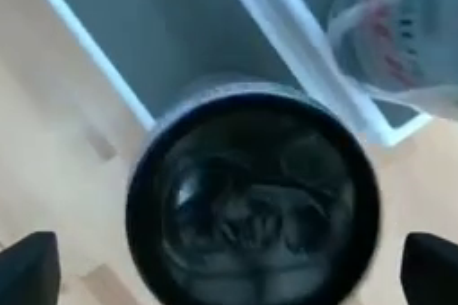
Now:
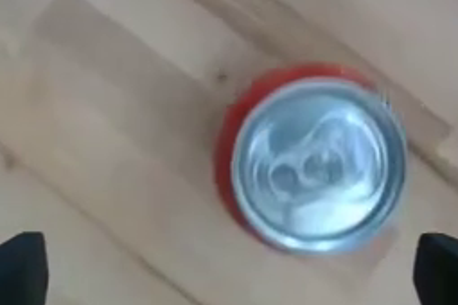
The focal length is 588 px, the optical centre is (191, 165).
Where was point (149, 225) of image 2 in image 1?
out of view
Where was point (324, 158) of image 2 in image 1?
out of view
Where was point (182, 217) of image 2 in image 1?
out of view
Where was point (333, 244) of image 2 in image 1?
out of view
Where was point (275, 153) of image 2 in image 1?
out of view
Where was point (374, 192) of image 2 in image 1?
out of view
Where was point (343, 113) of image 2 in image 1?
out of view
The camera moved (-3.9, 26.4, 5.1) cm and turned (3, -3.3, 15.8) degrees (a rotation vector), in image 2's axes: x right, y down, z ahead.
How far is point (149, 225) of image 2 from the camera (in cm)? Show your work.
Match in image 1: out of view, so can't triangulate
Estimated depth ≈ 30.9 cm
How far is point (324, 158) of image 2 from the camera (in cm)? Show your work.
Match in image 1: out of view, so can't triangulate
Estimated depth ≈ 17.9 cm
